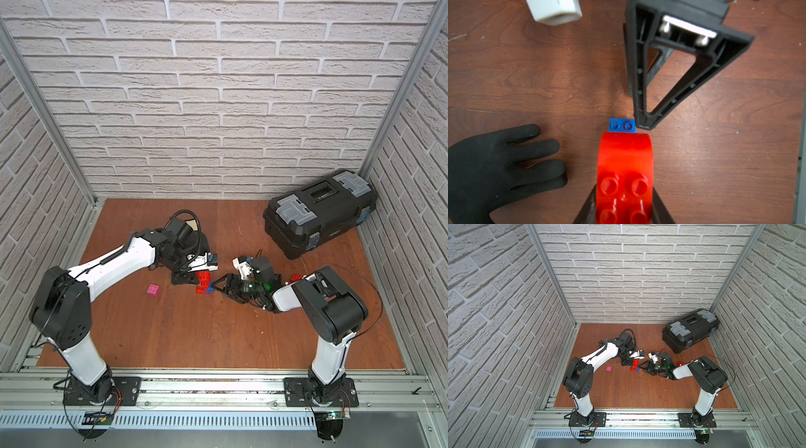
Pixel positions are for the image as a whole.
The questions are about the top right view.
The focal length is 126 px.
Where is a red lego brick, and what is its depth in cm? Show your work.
Pixel: (624, 164)
Edge pixels: (597, 177), (653, 179)
Apparent span = √((653 - 597)² + (179 - 177)²) = 56 px
Actual span ≈ 3.4 cm
Depth = focal length · actual span / apparent span = 126 · 3.4 / 56 = 7.6 cm
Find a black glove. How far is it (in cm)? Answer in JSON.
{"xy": [496, 170], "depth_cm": 16.5}
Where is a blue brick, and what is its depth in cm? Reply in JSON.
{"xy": [622, 126], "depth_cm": 14.9}
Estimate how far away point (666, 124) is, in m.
0.186
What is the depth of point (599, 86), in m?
0.189
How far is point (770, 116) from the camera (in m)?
0.180
